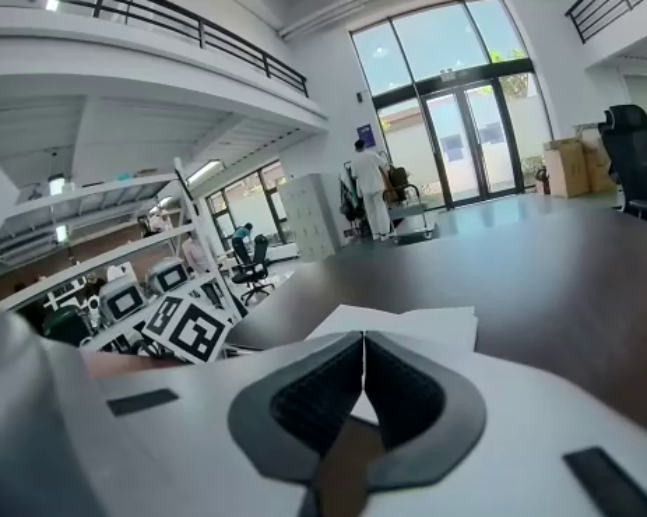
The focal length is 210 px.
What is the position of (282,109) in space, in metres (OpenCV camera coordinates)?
(-0.686, -2.177, 2.709)

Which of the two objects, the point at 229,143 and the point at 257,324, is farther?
the point at 229,143

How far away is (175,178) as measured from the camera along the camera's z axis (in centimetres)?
152.9

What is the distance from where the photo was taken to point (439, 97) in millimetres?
3054

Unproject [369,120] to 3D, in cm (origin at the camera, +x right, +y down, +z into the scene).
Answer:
(84.9, -275.0, 360.0)

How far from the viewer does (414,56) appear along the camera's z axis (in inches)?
112.94

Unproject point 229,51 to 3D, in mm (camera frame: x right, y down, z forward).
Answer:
(-1463, -2769, 2066)

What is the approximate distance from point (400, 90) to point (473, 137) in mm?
1810

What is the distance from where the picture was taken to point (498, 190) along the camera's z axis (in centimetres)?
326.6

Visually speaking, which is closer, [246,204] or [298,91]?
[298,91]

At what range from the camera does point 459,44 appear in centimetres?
237.4

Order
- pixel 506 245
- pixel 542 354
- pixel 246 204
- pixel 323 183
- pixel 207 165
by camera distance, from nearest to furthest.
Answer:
pixel 542 354, pixel 506 245, pixel 207 165, pixel 323 183, pixel 246 204

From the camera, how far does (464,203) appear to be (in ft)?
12.05

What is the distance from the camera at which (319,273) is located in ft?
2.70

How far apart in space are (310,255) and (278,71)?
3.81 meters

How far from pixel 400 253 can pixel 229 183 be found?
6.28 m

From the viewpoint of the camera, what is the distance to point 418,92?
3.15 metres

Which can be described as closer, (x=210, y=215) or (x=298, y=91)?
(x=298, y=91)

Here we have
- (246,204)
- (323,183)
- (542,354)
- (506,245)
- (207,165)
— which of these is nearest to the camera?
(542,354)

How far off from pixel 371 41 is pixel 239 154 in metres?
3.95

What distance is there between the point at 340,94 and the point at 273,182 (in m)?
2.71

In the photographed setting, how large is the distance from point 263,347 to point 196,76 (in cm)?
247.8

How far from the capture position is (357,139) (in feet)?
12.56
